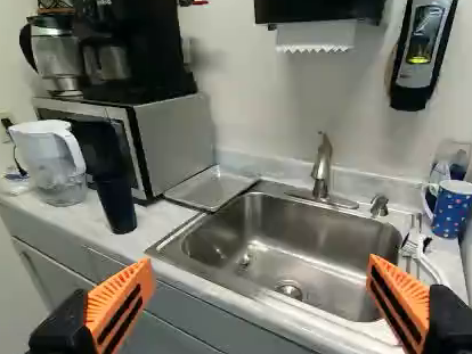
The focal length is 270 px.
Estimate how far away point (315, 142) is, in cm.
94.5
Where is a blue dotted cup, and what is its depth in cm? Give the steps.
Pixel: (458, 196)
Opposite edges: (450, 180), (450, 238)
Span in pixels = 238 - 180 = 58 px
Real span: about 15.3 cm
Depth = focal length * real span / span in pixels = 270 * 15.3 / 58 = 71.2 cm
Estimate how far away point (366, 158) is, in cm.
88.8
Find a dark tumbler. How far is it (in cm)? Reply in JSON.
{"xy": [112, 187], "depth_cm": 67.9}
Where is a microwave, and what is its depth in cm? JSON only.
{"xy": [160, 141], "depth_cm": 86.5}
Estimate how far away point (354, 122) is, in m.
0.860
